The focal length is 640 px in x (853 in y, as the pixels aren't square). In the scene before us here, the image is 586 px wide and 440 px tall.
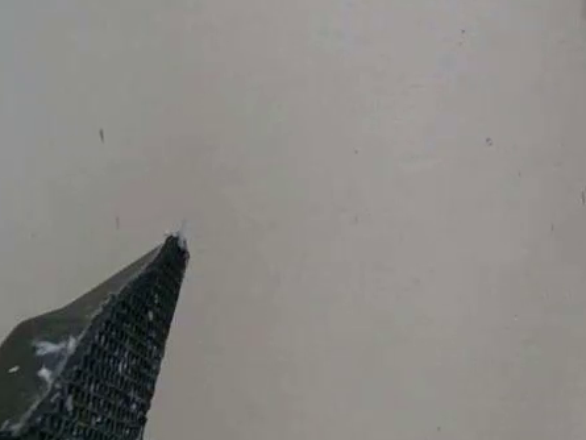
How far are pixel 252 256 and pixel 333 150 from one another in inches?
4.10

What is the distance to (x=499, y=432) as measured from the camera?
22.24 inches

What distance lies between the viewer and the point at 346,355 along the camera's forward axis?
579 millimetres

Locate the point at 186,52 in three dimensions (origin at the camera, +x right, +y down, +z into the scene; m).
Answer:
(-0.085, -0.104, 0.545)

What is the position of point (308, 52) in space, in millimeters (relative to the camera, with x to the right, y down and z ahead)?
(14, -102, 520)

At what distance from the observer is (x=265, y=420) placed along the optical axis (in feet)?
2.021

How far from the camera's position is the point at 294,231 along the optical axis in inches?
22.11

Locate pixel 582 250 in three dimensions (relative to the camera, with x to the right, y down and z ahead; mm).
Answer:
(241, 20, 506)

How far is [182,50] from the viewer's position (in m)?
0.546

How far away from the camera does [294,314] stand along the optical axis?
58.1 centimetres

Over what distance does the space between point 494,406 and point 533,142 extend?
0.184 m

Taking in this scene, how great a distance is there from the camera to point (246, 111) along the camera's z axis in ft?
1.789

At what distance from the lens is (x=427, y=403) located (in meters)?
0.573

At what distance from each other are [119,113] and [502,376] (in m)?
0.372

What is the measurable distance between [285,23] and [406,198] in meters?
0.145

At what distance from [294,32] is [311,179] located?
0.304ft

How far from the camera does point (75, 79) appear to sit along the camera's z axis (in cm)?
57.5

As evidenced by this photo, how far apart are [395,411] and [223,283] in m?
0.178
